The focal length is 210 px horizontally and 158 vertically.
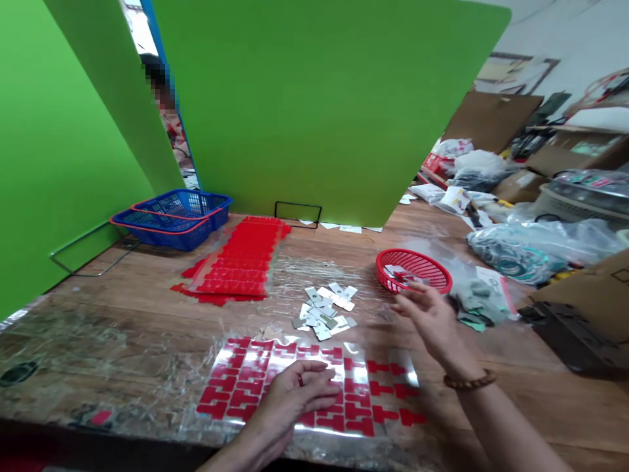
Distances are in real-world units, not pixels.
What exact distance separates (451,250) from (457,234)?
0.166 metres

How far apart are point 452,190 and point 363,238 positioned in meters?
0.668

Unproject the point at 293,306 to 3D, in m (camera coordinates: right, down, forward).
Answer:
(-0.043, 0.188, 0.416)

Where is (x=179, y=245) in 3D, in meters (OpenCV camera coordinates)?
(-0.323, 0.031, 0.489)

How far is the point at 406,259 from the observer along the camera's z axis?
55.9 cm

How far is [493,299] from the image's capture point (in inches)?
19.89

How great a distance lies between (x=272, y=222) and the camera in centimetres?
66.1

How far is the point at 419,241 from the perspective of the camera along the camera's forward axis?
2.343ft

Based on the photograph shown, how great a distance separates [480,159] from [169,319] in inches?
66.55

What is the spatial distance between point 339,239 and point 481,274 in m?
0.427

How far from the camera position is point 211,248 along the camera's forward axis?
530mm

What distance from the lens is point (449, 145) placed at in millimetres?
1429

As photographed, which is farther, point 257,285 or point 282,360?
point 257,285

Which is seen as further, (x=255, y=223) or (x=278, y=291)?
(x=255, y=223)

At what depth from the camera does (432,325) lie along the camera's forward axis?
27.2 centimetres

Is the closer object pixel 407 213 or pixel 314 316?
pixel 314 316

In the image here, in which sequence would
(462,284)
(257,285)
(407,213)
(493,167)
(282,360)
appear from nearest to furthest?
1. (282,360)
2. (257,285)
3. (462,284)
4. (407,213)
5. (493,167)

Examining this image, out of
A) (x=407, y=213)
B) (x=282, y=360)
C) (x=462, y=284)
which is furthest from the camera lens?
(x=407, y=213)

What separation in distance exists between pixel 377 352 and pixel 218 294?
0.328 m

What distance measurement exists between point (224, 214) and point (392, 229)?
572 mm

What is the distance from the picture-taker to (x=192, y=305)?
1.281ft

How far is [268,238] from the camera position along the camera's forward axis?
0.589 metres

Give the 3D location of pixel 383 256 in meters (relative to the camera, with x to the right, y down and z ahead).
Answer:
(0.172, 0.067, 0.519)
